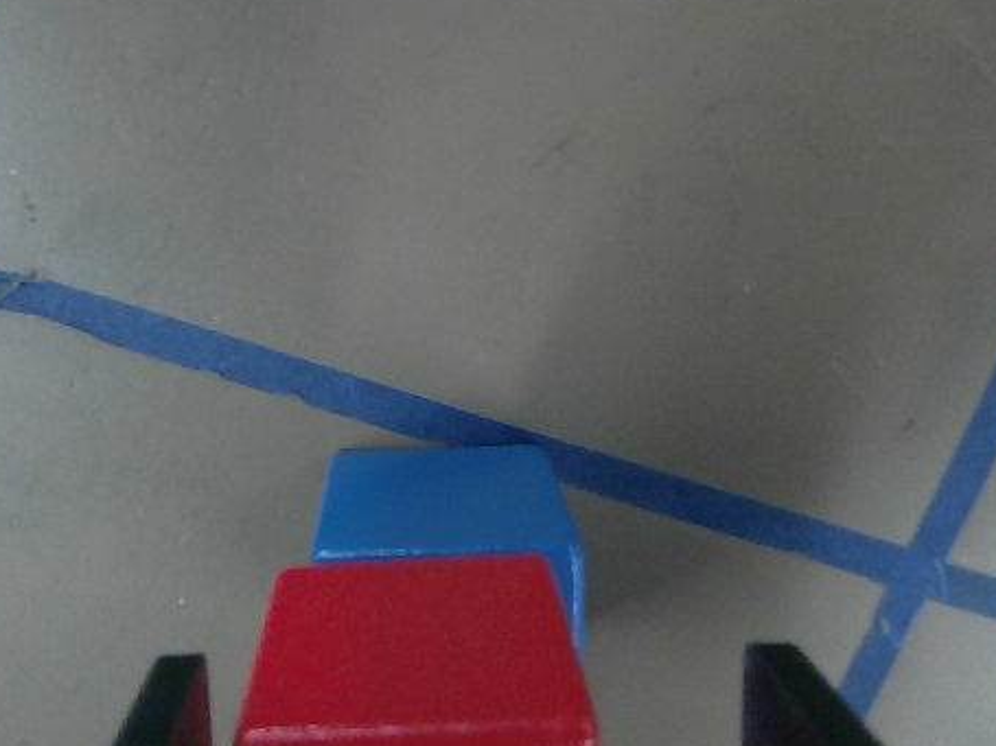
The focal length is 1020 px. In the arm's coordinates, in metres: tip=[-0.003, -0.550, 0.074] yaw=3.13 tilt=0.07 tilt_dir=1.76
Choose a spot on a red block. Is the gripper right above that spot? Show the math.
Red block: at (419, 712)
Going straight down, the gripper lands at: (471, 683)
Gap right in the picture ≈ -0.009 m
Gap up in the picture ≈ 0.008 m (measured in the arm's xy plane; from this camera angle, the point appears below the landing spot)
Picture right, in the arm's axes = (cos(yaw), sin(yaw)) = (cos(3.13), sin(3.13)) = (-1.000, 0.012)
Picture up, in the arm's axes = (-sin(yaw), cos(yaw)) = (-0.012, -1.000)
Move = gap right × picture right + gap up × picture up = -0.009 × (-1.000, 0.012) + 0.008 × (-0.012, -1.000) = (0.009, -0.008) m
New position = tip + move = (-0.003, -0.550) + (0.009, -0.008) = (0.006, -0.558) m
Length of the move = √(0.009² + (-0.008)²) = 0.012 m
Lined up (within 0.02 m)? 0.012 < 0.02, so yes
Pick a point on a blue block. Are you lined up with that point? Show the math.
Blue block: at (443, 502)
Going straight down, the gripper lands at: (471, 683)
Gap right in the picture ≈ -0.002 m
Gap up in the picture ≈ 0.015 m
Picture right, in the arm's axes = (cos(yaw), sin(yaw)) = (cos(3.13), sin(3.13)) = (-1.000, 0.012)
Picture up, in the arm's axes = (-sin(yaw), cos(yaw)) = (-0.012, -1.000)
Move = gap right × picture right + gap up × picture up = -0.002 × (-1.000, 0.012) + 0.015 × (-0.012, -1.000) = (0.002, -0.015) m
New position = tip + move = (-0.003, -0.550) + (0.002, -0.015) = (-0.001, -0.565) m
Length of the move = √(0.002² + (-0.015)²) = 0.015 m
Lined up (within 0.02 m)? 0.015 < 0.02, so yes
